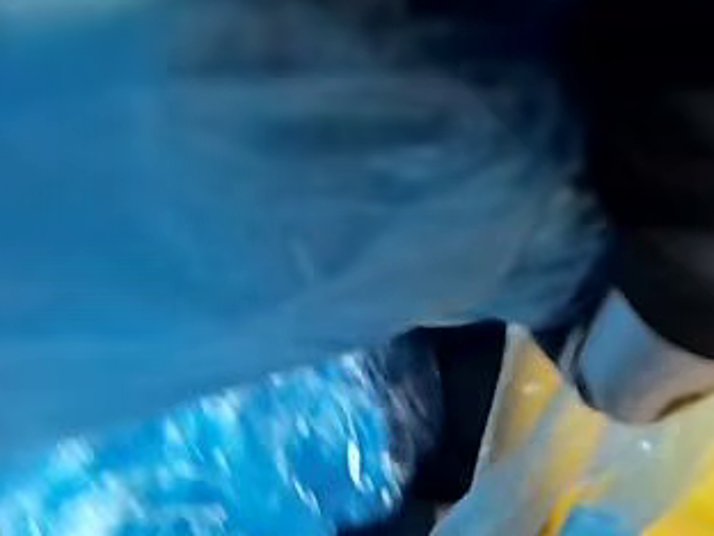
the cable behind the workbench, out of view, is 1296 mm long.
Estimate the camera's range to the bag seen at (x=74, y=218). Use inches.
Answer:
3.8 inches
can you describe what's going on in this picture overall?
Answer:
it's a blurry close-up, with a big smooth blue area filling much of the upper left and a shiny, crinkly blue thing below it. at the lower right there's something yellow and clear that looks like plastic packaging, next to a smooth greyish piece. the upper right is mostly very dark.
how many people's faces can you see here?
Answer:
none
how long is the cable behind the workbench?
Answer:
1296 mm
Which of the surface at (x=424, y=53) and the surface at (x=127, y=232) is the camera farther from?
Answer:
The surface at (x=127, y=232)
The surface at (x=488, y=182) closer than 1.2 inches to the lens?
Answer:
No
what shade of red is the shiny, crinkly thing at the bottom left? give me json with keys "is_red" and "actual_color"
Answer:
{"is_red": false, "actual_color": "bright blue with white glints"}
